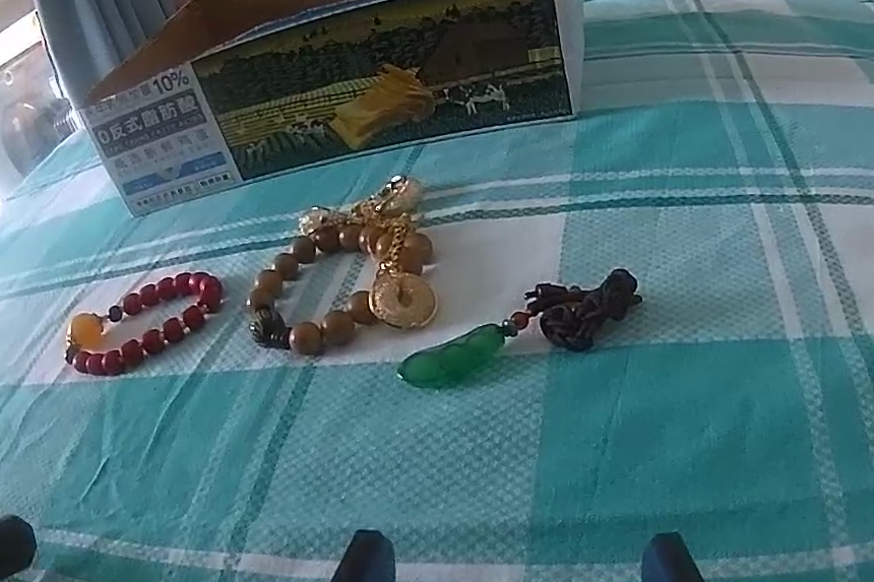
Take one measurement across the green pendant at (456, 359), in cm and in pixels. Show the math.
Physical size: about 3.2 cm
Endpoints: (405, 381), (504, 340)
Size in pixels = sqrt((504 - 405)^2 + (381 - 340)^2) = 107 px
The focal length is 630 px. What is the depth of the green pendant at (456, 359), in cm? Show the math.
Distance = focal length * physical size / size in pixels = 630 * 3.2 / 107 = 18.8 cm
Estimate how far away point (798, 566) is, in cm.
12.9
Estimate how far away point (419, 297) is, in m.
0.206
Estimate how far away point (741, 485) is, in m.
0.146
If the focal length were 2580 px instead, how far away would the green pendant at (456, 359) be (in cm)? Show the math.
Distance = focal length * physical size / size in pixels = 2580 * 3.2 / 107 = 77.2 cm
